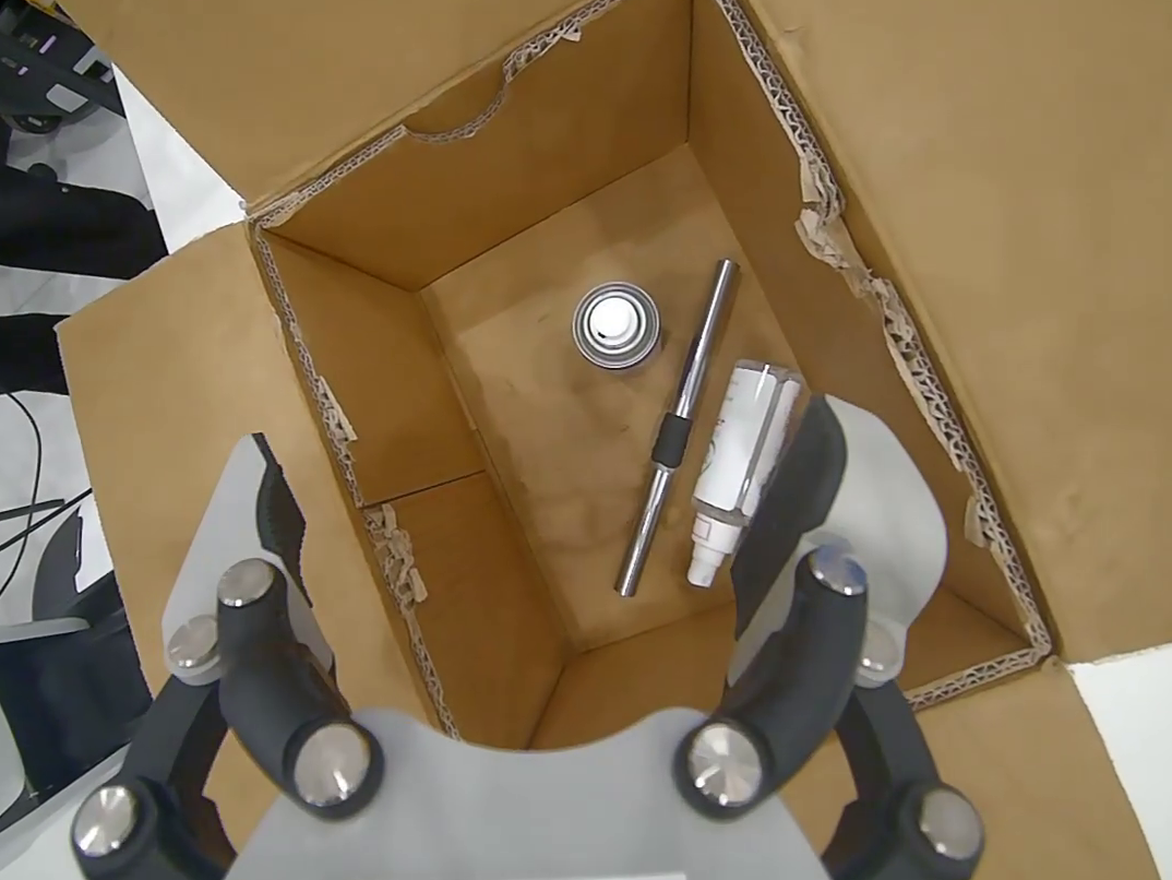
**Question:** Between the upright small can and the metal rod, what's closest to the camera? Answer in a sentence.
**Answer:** The upright small can is closest.

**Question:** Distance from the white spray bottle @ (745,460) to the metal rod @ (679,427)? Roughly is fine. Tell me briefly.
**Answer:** Around 2 inches.

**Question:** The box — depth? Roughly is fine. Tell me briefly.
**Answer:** Estimated at 7 inches.

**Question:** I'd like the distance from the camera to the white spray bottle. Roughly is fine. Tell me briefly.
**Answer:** Around 12 inches.

